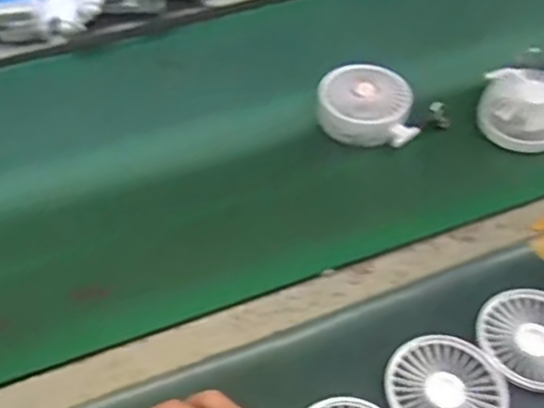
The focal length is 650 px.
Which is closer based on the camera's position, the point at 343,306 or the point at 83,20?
the point at 343,306

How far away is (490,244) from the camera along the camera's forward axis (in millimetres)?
595

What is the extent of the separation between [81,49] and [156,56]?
8.3 centimetres

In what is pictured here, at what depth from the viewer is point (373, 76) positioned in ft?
2.204

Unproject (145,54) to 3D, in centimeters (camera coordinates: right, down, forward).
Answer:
(-14.4, -16.6, 76.1)

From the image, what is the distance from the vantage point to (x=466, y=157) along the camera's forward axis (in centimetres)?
68.3

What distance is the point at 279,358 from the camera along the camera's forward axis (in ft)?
1.613

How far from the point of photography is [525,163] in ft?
2.200

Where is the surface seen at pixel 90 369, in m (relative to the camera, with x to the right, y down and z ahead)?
(-0.142, 0.130, 0.495)

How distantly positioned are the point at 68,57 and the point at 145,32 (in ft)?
0.300

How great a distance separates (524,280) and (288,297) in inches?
7.90

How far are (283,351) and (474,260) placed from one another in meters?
0.199

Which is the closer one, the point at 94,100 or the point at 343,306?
the point at 343,306

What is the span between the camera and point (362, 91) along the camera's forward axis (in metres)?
0.663

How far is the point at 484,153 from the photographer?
67.9 cm

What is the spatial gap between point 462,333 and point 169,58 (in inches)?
17.89

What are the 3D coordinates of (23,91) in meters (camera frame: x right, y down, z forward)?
(-0.266, -0.117, 0.708)

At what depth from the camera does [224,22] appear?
817mm

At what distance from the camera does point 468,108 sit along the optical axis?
2.287 feet

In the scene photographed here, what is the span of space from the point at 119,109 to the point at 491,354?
0.471 metres
